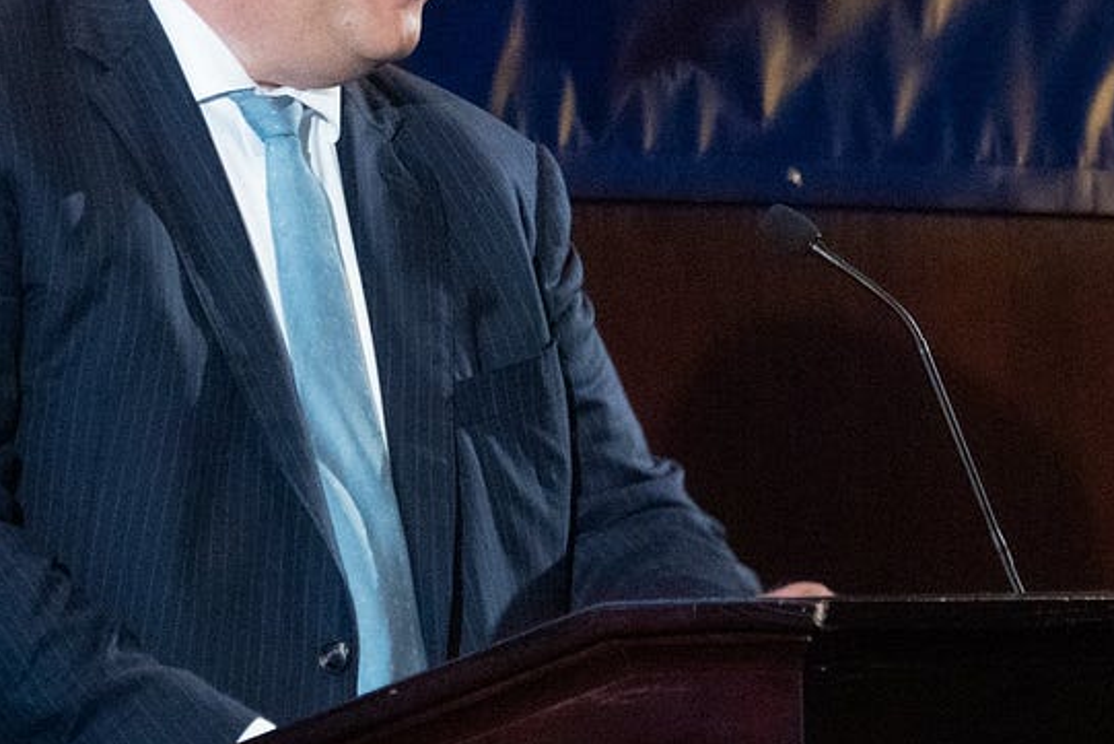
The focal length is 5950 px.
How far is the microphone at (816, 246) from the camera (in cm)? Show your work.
Edge pixels: (769, 206), (1026, 590)
Real size across the view ≈ 39.2 cm
Size in the image = √((1026 - 769)² + (590 - 206)²) = 462 px
Depth = focal length · real size / size in the image = 5950 · 39.2 / 462 = 504.8 cm
